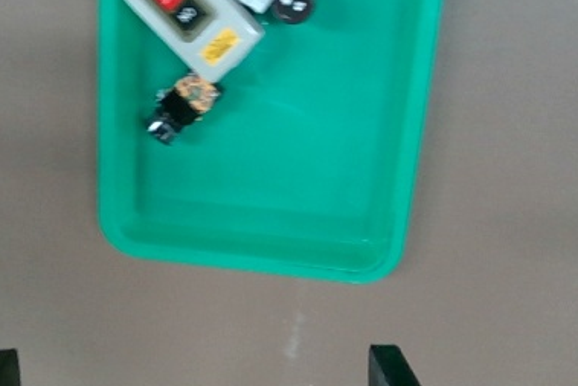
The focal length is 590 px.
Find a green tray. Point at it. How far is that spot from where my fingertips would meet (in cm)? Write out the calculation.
Where the fingertips would meet: at (198, 358), depth ≈ 16.4 cm
Green tray: at (420, 90), depth ≈ 45.6 cm
Ahead = object depth − fingertip depth = 45.6 − 16.4 = 29.2 cm
Right of the fingertips ≈ 15.3 cm
Down from the fingertips ≈ -9.6 cm
Straight-line distance = √(ahead² + right² + down²) = √(29.2² + 15.3² + (-9.6)²) = 34.3 cm
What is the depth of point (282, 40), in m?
0.485
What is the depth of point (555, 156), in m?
0.484
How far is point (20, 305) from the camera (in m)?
0.591
